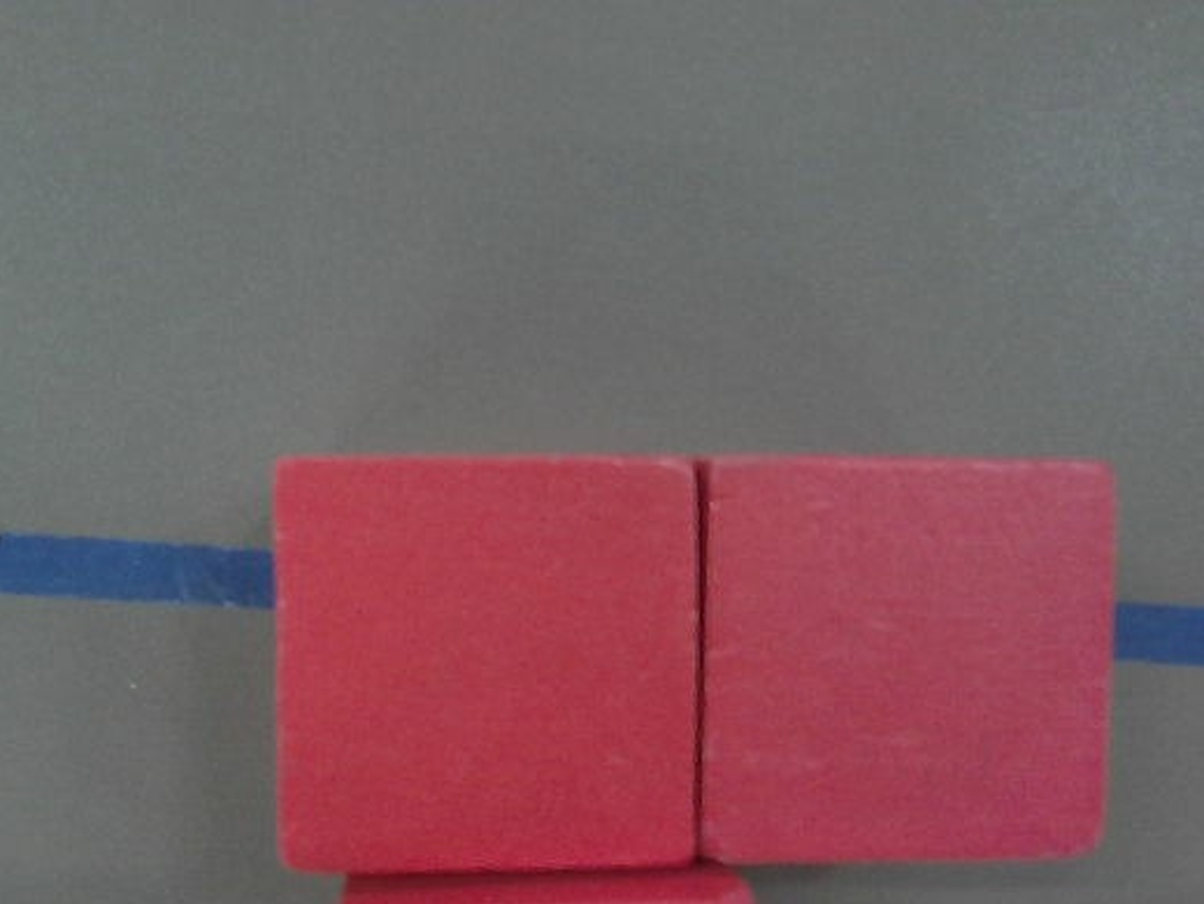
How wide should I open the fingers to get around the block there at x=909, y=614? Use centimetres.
5.1 centimetres.
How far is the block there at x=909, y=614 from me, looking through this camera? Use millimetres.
133 millimetres.
